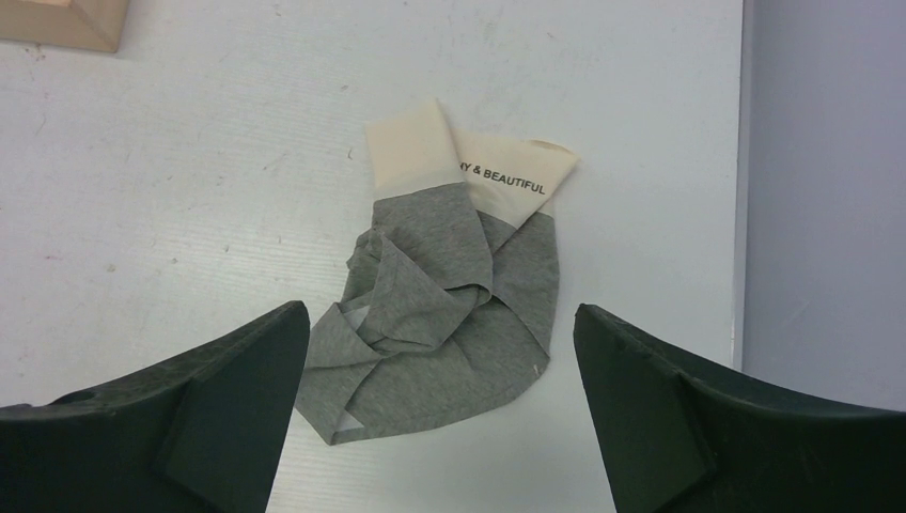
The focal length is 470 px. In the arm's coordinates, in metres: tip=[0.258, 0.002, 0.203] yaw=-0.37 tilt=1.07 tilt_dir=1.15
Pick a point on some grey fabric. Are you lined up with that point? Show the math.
Grey fabric: pixel (428, 350)
Where the gripper would land if it went straight down: (422, 331)
Error right in the picture ≈ 0.005 m
Error up in the picture ≈ -0.012 m
Picture right, in the arm's axes = (cos(yaw), sin(yaw)) = (cos(-0.37), sin(-0.37)) = (0.932, -0.362)
Picture up, in the arm's axes = (-sin(yaw), cos(yaw)) = (0.362, 0.932)
Move = error right × picture right + error up × picture up = 0.005 × (0.932, -0.362) + (-0.012) × (0.362, 0.932) = (0.000, -0.013) m
New position = tip + move = (0.258, 0.002) + (0.000, -0.013) = (0.258, -0.011) m
Distance to move = √(0.000² + (-0.013)²) = 0.013 m
Lined up (within 0.02 m)? 0.013 < 0.02, so yes
